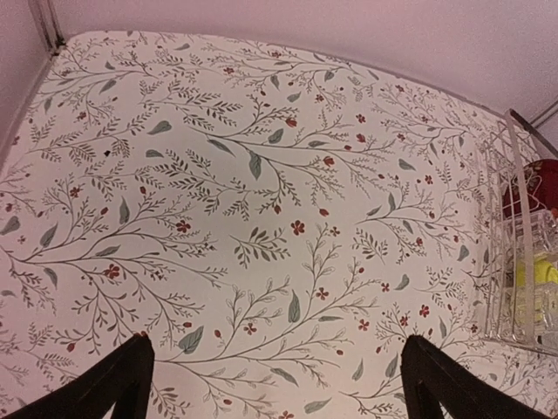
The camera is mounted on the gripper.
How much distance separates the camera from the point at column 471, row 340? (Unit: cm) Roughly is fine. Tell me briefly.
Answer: 33 centimetres or so.
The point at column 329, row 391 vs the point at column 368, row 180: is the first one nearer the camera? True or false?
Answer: true
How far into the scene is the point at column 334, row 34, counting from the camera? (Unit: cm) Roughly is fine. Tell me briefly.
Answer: Close to 46 centimetres.
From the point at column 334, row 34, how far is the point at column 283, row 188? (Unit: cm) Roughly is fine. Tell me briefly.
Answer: The distance is about 32 centimetres.
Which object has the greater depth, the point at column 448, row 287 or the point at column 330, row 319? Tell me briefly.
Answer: It would be the point at column 448, row 287.
